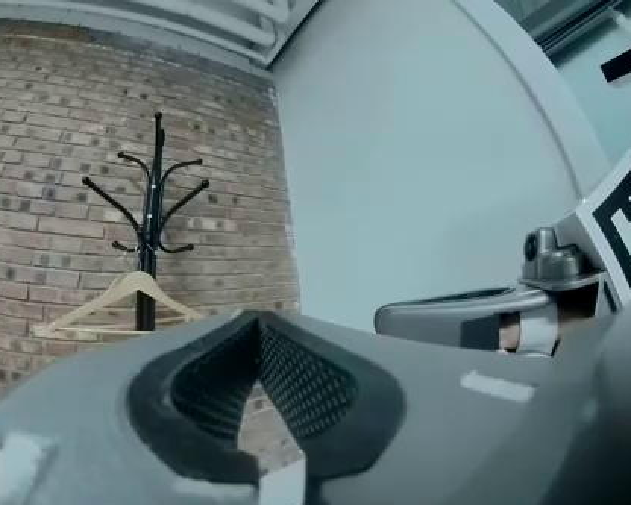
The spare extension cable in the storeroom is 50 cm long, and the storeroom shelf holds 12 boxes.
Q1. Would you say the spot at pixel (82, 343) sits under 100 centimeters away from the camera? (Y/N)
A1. Y

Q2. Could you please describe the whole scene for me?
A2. The view is of an indoor space where a brick wall on the left meets a plain pale wall on the right, with white pipes overhead. A black coat stand and a light wooden hanger are on the left. Smooth grey equipment fills the foreground and part of the right side.

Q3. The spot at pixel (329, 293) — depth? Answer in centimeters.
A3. Roughly 96.7 centimeters.

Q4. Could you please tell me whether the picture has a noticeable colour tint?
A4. Yes, the picture has a cool, bluish-green tint.

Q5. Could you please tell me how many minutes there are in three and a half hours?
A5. 210 minutes

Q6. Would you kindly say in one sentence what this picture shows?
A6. It shows a close view of a grey device with a dark-edged opening, with a black coat rack, a wooden hanger and a brick wall behind it.

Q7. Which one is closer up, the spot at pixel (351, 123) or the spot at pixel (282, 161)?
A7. The spot at pixel (351, 123) is closest.

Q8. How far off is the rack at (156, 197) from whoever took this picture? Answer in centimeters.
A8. Somewhere near 50.7 centimeters.

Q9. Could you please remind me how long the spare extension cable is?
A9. 50 cm

